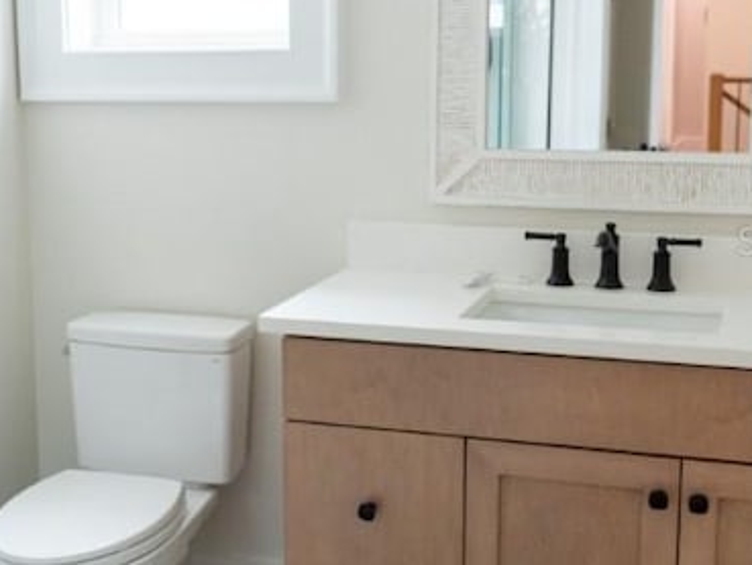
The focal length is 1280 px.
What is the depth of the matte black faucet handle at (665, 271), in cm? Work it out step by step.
Edge pixels: (668, 236), (668, 294)
Actual size: about 11.3 cm
Size in pixels = 294 - 236 = 58 px
Depth = focal length * actual size / size in pixels = 1280 * 11.3 / 58 = 249.4 cm
